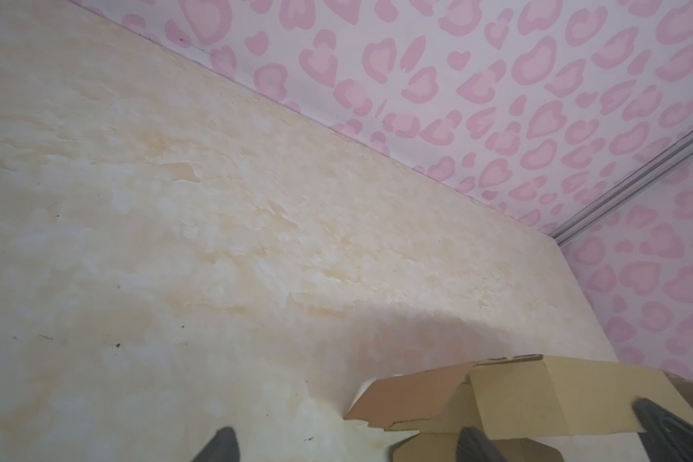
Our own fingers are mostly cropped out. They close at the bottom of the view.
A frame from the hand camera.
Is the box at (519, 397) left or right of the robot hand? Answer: right
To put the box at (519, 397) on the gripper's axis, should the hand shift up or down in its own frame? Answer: down
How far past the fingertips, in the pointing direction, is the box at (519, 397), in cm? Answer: 9 centimetres
